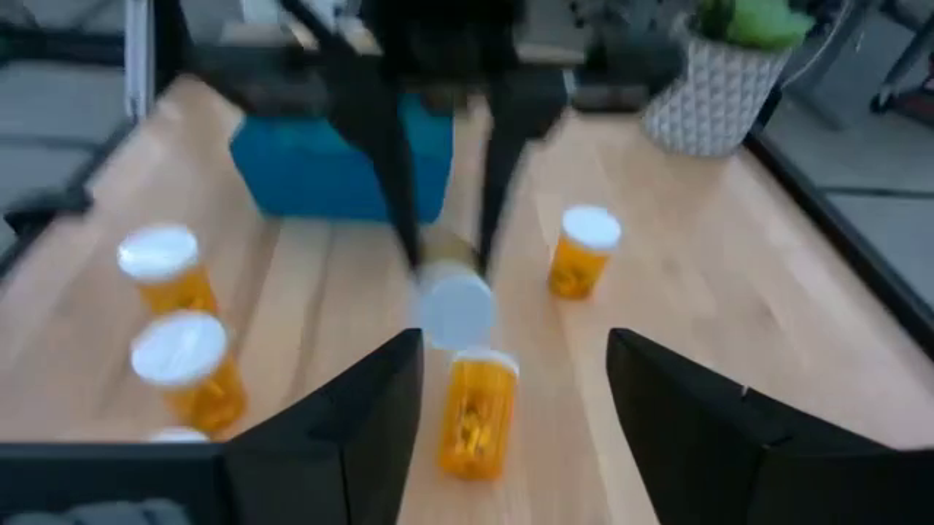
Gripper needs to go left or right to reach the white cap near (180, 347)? left
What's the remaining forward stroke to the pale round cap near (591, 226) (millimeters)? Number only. 244
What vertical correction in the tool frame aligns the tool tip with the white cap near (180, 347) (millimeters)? down by 73
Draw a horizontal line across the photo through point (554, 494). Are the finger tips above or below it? above
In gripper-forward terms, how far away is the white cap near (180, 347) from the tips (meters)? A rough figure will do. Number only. 0.12
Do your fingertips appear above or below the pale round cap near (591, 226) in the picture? below
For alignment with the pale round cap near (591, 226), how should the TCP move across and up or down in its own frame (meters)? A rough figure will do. right by 0.08 and down by 0.04
